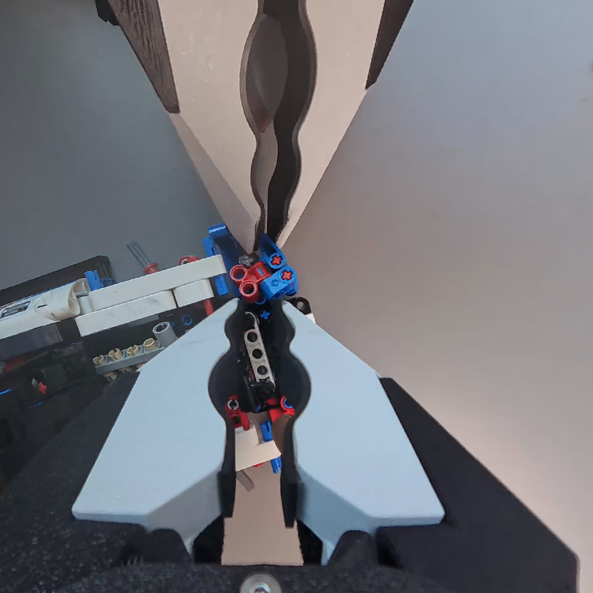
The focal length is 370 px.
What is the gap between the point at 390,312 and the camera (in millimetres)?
186

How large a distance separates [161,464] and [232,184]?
9.1 centimetres

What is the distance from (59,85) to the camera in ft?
0.59

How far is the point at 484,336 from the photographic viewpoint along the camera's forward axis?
0.19m

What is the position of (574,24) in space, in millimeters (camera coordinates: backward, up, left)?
(-184, 111, -115)

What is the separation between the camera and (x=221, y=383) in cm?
9.4

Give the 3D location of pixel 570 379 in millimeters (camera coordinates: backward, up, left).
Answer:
(-188, -43, -129)

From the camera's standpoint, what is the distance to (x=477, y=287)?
18.6 cm

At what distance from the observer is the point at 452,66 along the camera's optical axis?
0.18 meters

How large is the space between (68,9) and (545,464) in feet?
1.04

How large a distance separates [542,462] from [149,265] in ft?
0.70

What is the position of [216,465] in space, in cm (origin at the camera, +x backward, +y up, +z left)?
(-6.7, -3.3, 1.6)

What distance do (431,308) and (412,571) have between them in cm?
14.5

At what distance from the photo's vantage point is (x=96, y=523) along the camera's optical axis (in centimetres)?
5.5

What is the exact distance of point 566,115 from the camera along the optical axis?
18.5 cm

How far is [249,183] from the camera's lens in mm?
129
